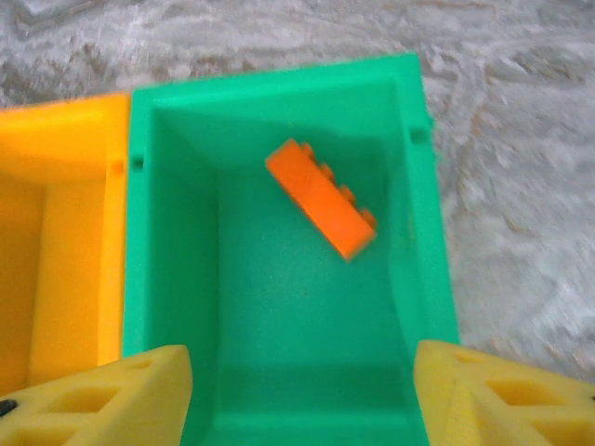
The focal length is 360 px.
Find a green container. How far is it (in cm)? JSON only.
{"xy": [300, 336], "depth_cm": 20.0}
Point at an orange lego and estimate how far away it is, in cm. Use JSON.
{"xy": [327, 203], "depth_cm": 17.9}
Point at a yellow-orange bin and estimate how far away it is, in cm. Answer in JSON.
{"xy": [62, 149], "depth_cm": 18.3}
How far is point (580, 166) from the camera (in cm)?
19.7
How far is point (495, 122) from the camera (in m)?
0.208
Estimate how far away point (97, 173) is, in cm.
22.1
